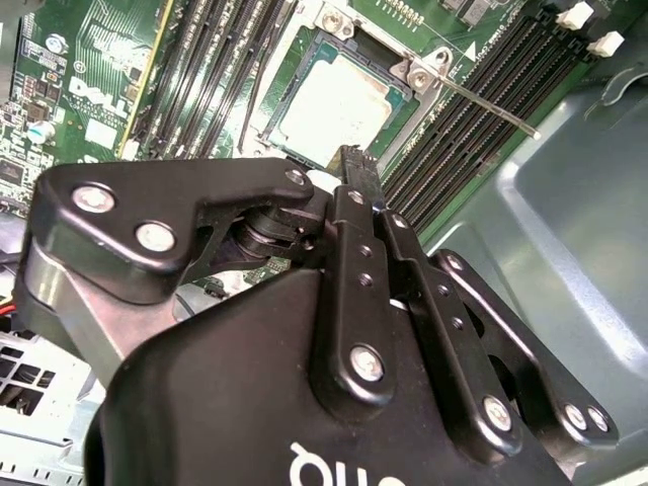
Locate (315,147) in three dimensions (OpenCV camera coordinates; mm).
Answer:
(-3, -47, 199)

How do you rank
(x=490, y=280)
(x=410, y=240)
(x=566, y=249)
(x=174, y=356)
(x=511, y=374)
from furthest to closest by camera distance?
(x=490, y=280), (x=566, y=249), (x=410, y=240), (x=511, y=374), (x=174, y=356)

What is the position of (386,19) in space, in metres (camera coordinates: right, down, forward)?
(0.028, -0.096, 0.172)

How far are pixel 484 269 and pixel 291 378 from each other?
156 millimetres

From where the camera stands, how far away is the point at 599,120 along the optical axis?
0.583 ft

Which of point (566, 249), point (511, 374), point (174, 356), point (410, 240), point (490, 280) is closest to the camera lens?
point (174, 356)

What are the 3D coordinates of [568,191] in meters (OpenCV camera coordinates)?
(0.110, -0.022, 0.178)

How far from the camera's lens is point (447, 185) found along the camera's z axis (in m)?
0.220

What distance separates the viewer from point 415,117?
0.198 m

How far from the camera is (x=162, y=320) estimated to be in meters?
0.073

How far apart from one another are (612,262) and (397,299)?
9.6 cm

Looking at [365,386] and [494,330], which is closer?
[365,386]

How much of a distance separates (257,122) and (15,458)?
0.241 metres

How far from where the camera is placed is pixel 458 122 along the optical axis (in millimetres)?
199

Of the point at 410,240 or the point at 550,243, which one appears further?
the point at 550,243

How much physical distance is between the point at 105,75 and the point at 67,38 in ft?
0.064

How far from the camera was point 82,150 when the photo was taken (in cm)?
20.5

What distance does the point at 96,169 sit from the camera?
0.078m

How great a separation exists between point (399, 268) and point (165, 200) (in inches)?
2.49

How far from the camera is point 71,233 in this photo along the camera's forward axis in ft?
0.217

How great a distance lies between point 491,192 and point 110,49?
0.652 feet

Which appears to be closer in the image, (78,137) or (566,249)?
(566,249)

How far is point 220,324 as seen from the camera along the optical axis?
2.67 inches
